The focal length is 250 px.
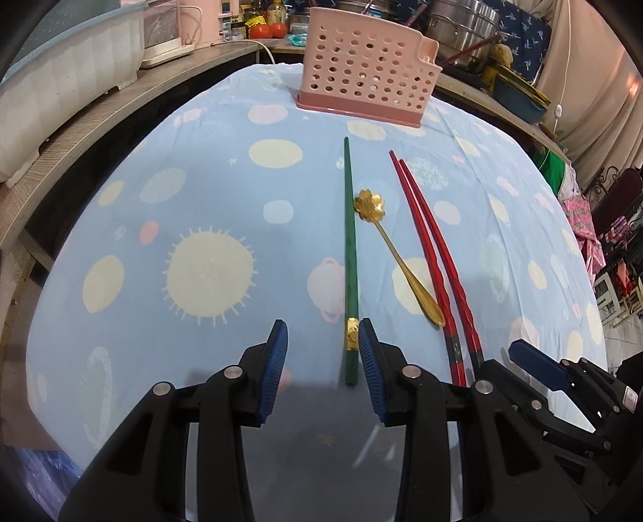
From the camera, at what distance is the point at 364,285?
161 millimetres

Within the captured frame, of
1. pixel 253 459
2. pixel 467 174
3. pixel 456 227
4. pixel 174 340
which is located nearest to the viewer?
pixel 253 459

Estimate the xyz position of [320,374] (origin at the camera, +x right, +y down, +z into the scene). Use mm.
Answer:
(-1, 63, 128)

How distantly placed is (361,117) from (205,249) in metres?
0.265

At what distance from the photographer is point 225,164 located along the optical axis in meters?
0.207

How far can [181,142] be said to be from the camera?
0.728 ft

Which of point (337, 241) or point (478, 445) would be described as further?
point (337, 241)

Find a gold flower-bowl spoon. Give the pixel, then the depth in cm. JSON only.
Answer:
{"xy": [392, 249], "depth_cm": 17.9}

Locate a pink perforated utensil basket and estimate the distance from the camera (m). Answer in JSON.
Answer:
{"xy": [363, 74], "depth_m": 0.246}

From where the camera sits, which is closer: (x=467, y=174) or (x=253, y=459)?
(x=253, y=459)

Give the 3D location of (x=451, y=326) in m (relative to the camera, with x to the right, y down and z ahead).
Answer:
(0.087, 0.045, 0.147)

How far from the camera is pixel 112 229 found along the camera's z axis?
0.155 meters

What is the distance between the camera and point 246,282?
151 mm

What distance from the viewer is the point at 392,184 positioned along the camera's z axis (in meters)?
0.219

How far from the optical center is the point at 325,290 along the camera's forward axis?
0.509ft

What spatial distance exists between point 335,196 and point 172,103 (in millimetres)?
352

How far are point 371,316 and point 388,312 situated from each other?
1.2 cm

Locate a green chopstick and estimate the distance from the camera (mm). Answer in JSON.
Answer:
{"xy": [348, 249], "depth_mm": 173}

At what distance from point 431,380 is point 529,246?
0.820 ft

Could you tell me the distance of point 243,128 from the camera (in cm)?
24.2
